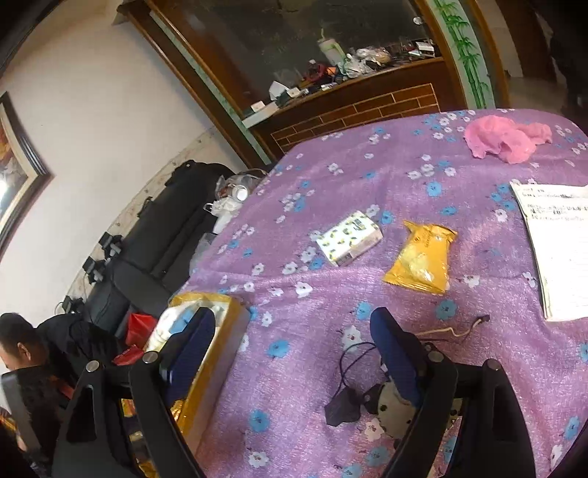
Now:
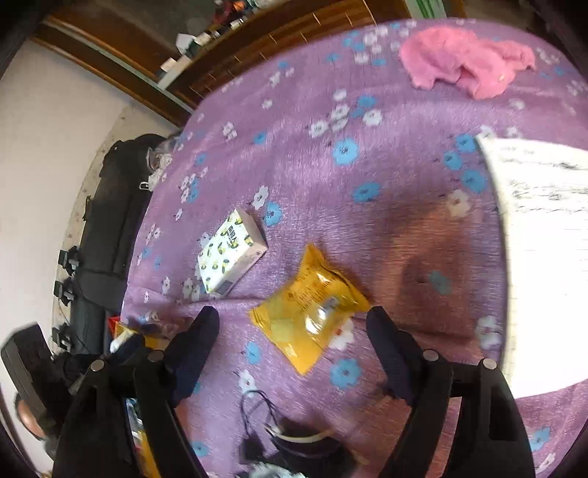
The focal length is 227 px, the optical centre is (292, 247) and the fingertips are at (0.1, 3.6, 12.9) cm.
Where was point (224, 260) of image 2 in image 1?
[351, 237]
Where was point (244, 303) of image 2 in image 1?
[366, 268]
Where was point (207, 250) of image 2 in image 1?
[330, 234]
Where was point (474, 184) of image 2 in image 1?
[509, 207]
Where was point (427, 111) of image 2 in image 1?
[481, 170]
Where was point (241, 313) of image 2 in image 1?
[360, 277]
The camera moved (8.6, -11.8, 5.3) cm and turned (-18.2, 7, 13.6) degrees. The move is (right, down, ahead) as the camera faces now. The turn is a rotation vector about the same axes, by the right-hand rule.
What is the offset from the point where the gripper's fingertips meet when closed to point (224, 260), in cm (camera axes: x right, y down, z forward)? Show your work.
In image 1: (351, 237)
Lens distortion: small
Without the rotation = (351, 237) rotated by (18.2, -7, -13.6) degrees = (312, 151)
Disparity in y = 151 - 260 = -109 px
Pixels from centre = 151 - 247 = -96 px
Depth = (focal length * move down - pixels from centre * move ahead) / disparity = (227 * (-11.8) - (-96) * 5.3) / (-109) = (-2678.6 - (-508.8)) / (-109) = -2169.8 / (-109) = 19.9 cm
Right of the camera: about -6.2 cm
Down from the camera: about 1.2 cm
From the fingertips = (right, down, depth) - fingertips = (-6.2, 1.2, 19.9) - (0.1, 3.6, 12.9) = (-6.3, -2.4, 7.0) cm
Would the fingertips close on that exact spot? no
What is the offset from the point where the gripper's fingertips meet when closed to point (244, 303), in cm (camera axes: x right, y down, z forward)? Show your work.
In image 1: (366, 268)
Lens distortion: small
Without the rotation = (366, 268) rotated by (18.2, -7, -13.6) degrees = (332, 181)
Disparity in y = 181 - 303 = -122 px
Pixels from centre = 181 - 247 = -66 px
Depth = (focal length * move down - pixels from centre * move ahead) / disparity = (227 * (-11.8) - (-66) * 5.3) / (-122) = (-2678.6 - (-349.8)) / (-122) = -2328.8 / (-122) = 19.1 cm
Right of the camera: about -4.2 cm
Down from the camera: about 4.9 cm
From the fingertips = (right, down, depth) - fingertips = (-4.2, 4.9, 19.1) - (0.1, 3.6, 12.9) = (-4.3, 1.3, 6.2) cm
Would the fingertips close on that exact spot? no
